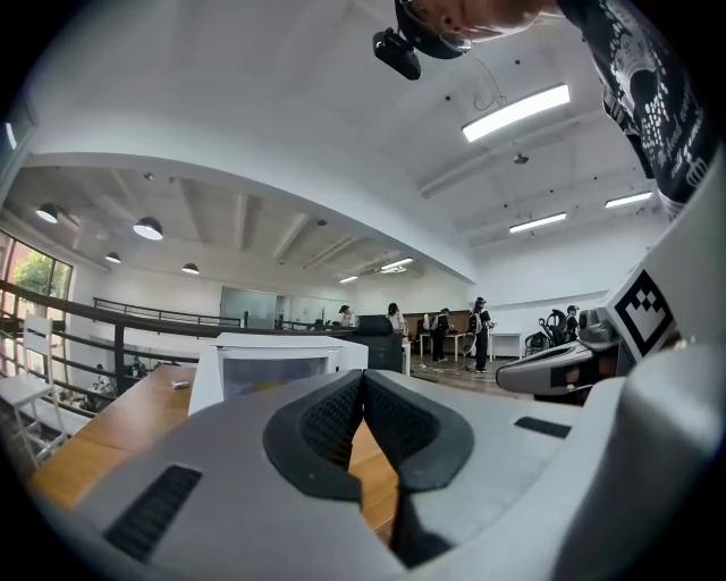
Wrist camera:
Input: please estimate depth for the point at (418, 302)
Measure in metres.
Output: 5.28m
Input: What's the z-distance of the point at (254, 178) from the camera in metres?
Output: 1.12m
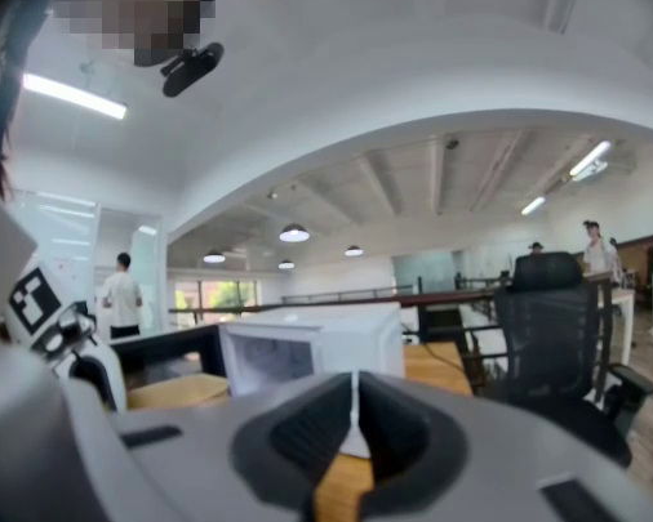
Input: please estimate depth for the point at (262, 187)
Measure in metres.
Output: 1.89m
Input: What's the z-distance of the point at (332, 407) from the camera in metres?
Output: 0.08m
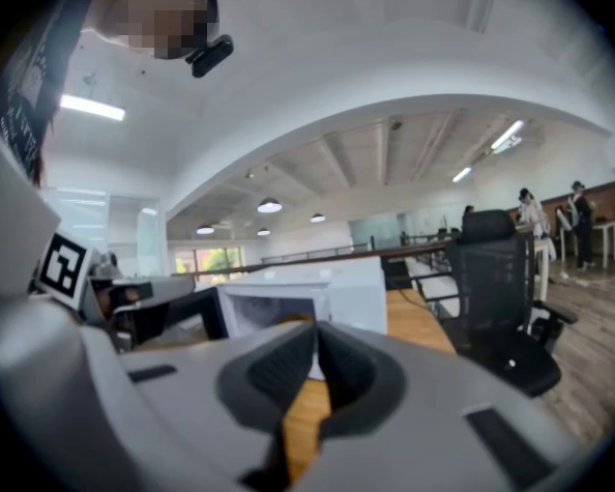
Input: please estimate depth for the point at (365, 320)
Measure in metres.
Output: 0.22m
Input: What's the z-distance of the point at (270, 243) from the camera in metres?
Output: 6.01m
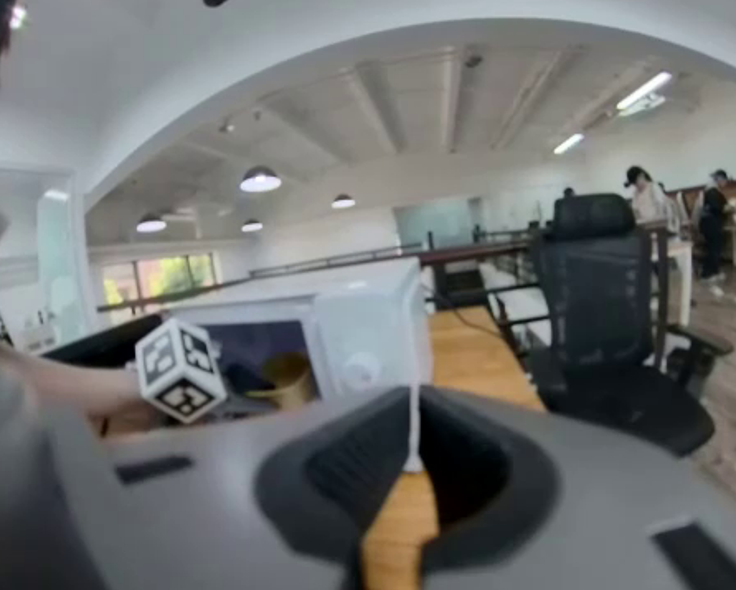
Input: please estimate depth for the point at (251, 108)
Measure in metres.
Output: 2.86m
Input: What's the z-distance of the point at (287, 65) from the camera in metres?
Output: 1.04m
